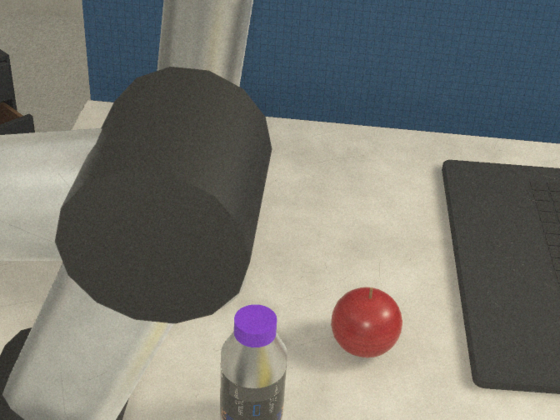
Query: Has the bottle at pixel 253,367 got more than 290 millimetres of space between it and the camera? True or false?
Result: true
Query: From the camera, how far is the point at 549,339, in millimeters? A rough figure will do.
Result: It's about 762 millimetres away.
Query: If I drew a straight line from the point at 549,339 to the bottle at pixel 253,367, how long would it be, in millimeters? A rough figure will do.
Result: 285 millimetres or so.
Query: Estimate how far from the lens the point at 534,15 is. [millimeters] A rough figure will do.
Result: Close to 1007 millimetres.
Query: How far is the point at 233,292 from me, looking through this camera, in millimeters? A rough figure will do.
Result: The point at 233,292 sits about 351 millimetres away.
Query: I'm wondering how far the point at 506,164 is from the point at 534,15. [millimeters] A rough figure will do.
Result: Approximately 177 millimetres.
